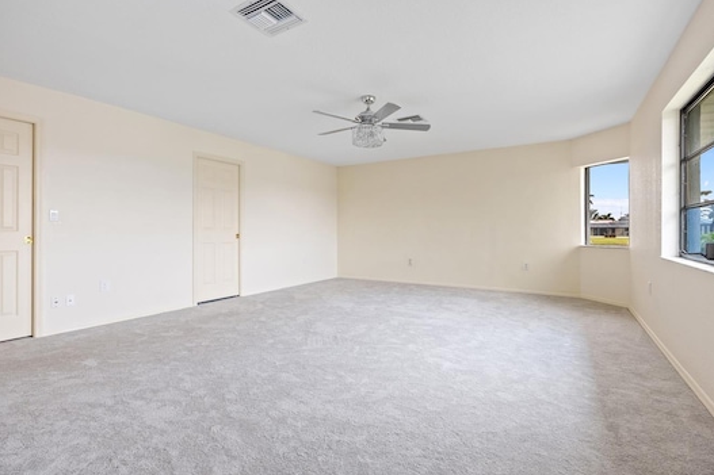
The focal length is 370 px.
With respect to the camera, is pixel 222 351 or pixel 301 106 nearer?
pixel 222 351

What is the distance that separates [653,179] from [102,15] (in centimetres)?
465

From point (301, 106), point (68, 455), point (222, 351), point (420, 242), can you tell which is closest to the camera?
point (68, 455)

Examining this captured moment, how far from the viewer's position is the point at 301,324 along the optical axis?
410cm

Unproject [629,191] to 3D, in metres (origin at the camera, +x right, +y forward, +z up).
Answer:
(3.52, 4.78, 0.60)

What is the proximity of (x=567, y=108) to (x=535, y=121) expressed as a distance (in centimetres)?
48

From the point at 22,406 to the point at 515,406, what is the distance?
114 inches

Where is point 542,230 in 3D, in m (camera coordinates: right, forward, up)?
(2.93, 5.86, 0.11)

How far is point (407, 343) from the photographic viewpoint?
3.42 m

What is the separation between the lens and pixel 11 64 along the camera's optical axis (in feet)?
9.97

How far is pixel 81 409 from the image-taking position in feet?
7.06

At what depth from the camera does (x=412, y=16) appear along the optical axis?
2345 mm

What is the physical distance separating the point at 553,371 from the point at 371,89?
9.34 ft

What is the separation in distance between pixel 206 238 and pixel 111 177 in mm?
1458

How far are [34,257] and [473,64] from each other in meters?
4.43

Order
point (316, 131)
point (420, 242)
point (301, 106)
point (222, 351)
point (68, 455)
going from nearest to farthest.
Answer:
point (68, 455) < point (222, 351) < point (301, 106) < point (316, 131) < point (420, 242)

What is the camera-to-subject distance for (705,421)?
2.02 metres

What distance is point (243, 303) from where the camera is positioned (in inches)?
204

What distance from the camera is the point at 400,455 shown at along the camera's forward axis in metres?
1.74

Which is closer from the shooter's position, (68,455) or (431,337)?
(68,455)

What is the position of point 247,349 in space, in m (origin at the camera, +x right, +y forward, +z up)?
(-0.95, 3.23, -0.97)

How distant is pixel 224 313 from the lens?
4.59m

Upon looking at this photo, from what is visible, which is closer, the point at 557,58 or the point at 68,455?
the point at 68,455
